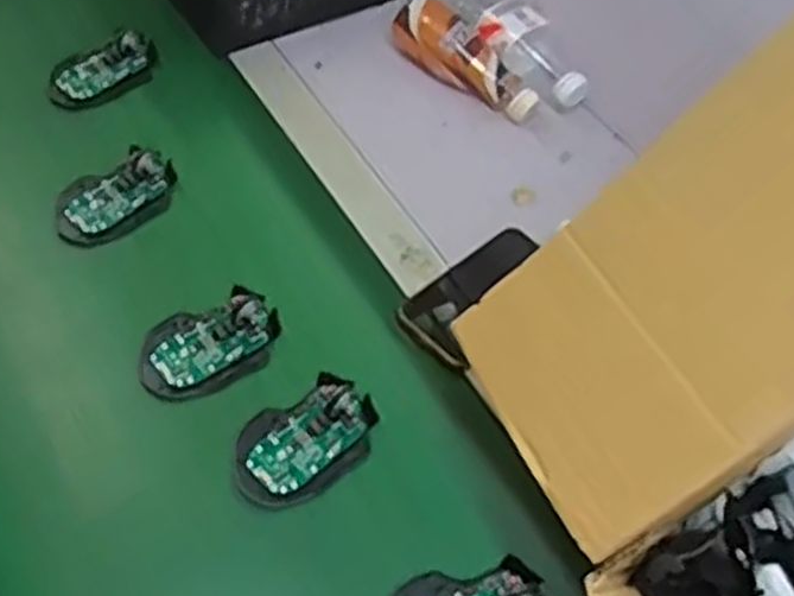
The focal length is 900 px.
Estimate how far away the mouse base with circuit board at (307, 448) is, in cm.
65.8
